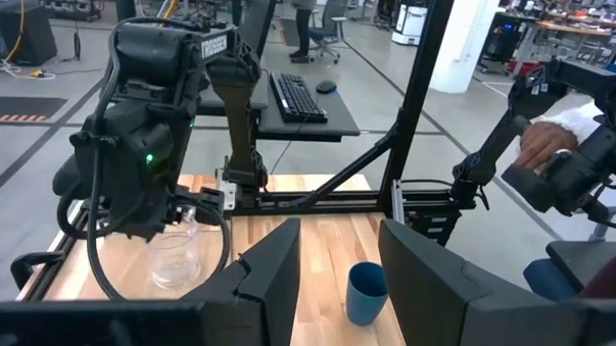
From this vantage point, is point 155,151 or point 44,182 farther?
point 44,182

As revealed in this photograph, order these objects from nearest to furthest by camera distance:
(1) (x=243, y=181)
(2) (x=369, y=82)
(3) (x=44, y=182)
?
1. (1) (x=243, y=181)
2. (3) (x=44, y=182)
3. (2) (x=369, y=82)

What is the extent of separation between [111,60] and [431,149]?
302.1cm

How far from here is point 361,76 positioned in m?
4.527

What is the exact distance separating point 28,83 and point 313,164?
3.009m

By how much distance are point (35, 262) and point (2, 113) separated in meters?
2.977

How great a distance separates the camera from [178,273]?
501mm

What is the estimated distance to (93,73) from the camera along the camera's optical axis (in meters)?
3.624

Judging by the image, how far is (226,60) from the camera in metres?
0.534

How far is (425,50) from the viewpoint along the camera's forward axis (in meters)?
0.604

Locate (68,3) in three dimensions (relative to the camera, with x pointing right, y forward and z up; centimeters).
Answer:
(-321.9, 445.4, 228.3)

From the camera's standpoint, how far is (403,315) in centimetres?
8.5

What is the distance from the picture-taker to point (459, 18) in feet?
12.696

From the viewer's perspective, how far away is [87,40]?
4.556 meters

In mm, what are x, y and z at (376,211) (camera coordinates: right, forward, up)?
(183, 886, -104)

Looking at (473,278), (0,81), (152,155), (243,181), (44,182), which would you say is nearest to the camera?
(473,278)

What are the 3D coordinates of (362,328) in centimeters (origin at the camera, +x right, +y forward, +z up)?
(9.9, 60.1, -28.4)

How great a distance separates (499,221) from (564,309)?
2.558m

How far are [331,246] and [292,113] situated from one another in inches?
20.73

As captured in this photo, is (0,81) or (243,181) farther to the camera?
(0,81)

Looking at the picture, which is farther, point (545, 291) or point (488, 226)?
point (488, 226)

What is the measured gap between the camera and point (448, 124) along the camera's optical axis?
11.766ft

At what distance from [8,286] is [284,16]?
4335 mm
